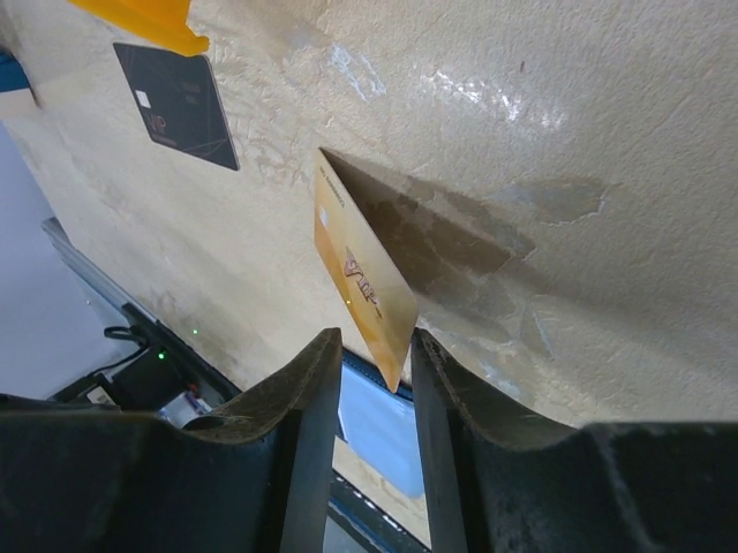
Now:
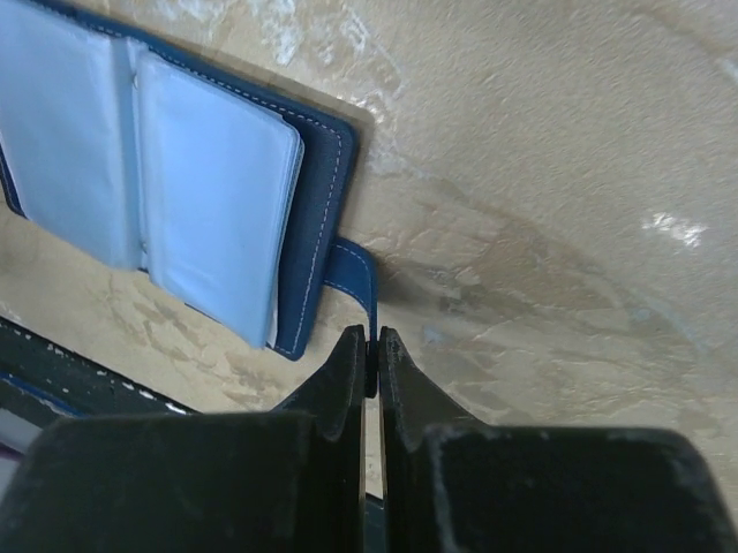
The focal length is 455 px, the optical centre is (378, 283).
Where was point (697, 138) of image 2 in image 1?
out of view
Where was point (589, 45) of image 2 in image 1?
out of view
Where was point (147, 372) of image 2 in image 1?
[373, 495]
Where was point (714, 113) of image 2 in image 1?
out of view
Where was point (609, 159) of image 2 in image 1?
out of view
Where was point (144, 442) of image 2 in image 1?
on the gripper
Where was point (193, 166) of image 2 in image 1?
hidden
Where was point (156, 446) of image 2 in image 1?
on the gripper
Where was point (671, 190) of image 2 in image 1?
out of view
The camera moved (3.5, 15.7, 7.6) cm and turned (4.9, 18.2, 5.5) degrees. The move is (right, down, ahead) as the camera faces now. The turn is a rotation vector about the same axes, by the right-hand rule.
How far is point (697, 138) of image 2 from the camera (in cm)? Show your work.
In image 1: out of view, so can't triangulate
Estimated depth ≈ 10.6 cm
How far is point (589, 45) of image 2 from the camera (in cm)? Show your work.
In image 1: out of view, so can't triangulate
Estimated depth ≈ 10.4 cm
